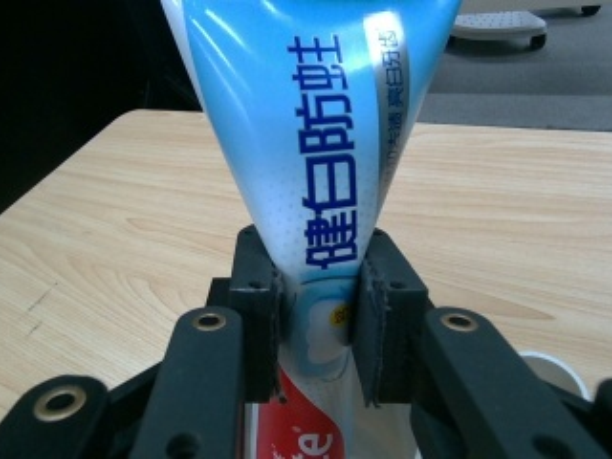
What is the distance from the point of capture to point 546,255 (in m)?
0.27

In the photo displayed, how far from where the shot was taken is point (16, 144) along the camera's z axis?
46.34 inches

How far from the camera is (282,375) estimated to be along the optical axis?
3.60 inches

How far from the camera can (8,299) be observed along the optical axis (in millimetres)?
315

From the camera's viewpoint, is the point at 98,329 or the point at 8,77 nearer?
the point at 98,329

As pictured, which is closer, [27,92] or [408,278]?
[408,278]

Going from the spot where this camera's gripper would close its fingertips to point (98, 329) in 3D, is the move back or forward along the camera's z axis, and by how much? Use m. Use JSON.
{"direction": "forward", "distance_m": 0.166}

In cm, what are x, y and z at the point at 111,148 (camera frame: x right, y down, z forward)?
(-22.5, -9.4, 46.4)

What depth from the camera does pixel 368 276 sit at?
8.2cm

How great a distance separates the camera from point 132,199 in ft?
1.26

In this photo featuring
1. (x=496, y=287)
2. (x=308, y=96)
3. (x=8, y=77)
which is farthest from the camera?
(x=8, y=77)

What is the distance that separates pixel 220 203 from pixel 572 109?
1424 millimetres

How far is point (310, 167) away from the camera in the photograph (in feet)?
0.24

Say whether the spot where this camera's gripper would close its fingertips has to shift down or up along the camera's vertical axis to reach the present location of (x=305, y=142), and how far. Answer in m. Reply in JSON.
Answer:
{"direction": "up", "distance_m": 0.021}

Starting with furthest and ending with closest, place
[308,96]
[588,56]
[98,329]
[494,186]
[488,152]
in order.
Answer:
[588,56] → [488,152] → [494,186] → [98,329] → [308,96]

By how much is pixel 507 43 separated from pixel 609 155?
1738 millimetres

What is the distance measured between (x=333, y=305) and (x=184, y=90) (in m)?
1.58

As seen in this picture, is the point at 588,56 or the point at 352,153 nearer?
the point at 352,153

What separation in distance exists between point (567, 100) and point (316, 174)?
1.65 m

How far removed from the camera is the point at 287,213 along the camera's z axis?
0.252 ft

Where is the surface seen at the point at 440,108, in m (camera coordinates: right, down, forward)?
(0.480, -0.436, 1.532)

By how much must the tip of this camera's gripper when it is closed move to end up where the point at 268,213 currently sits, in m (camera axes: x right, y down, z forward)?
(-0.007, -0.009, -0.035)

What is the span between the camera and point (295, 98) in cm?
7.0

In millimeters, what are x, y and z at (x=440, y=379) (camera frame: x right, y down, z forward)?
(20, 23, 65)

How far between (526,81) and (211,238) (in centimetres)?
159.1

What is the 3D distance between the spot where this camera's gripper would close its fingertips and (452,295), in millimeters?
172

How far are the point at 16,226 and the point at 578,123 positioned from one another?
150.0cm
